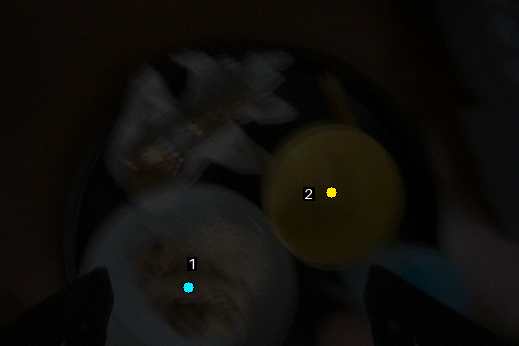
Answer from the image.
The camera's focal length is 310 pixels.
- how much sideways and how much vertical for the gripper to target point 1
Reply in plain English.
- 47 mm left and 141 mm down.
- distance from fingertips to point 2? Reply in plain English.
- approx 238 mm
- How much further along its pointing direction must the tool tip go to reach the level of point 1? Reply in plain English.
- Around 134 mm forward.
